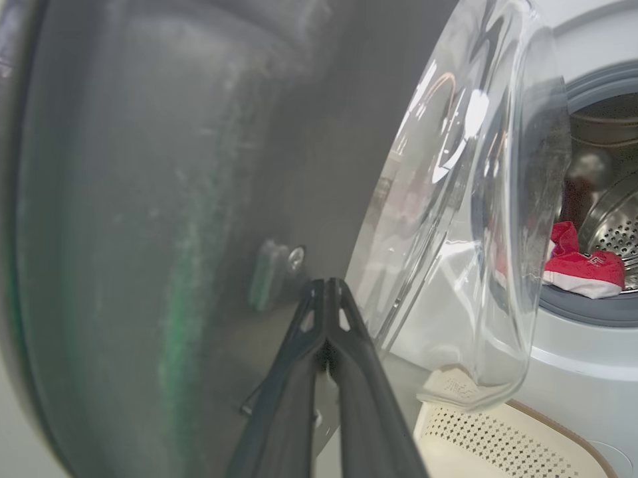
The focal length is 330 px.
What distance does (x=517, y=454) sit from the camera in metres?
0.514

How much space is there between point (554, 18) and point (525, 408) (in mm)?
558

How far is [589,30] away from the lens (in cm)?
34.9

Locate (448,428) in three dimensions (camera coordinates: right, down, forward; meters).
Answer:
(0.242, 0.355, 0.565)

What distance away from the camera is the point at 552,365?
18.45 inches

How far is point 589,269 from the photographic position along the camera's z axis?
0.484 meters

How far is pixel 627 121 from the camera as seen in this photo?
0.593m

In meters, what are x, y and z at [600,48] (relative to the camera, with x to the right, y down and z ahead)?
(0.325, -0.222, 0.349)

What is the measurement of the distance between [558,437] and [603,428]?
70 millimetres

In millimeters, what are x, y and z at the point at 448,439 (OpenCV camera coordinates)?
(244, 379, 571)

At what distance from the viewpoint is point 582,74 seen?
1.199 feet

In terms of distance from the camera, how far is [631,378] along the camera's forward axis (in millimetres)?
414

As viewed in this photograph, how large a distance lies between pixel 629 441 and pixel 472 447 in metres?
0.244

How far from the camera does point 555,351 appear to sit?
47.7cm

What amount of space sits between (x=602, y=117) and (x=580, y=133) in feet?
0.150

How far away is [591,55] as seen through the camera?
0.355m

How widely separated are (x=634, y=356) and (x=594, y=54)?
41.7 cm
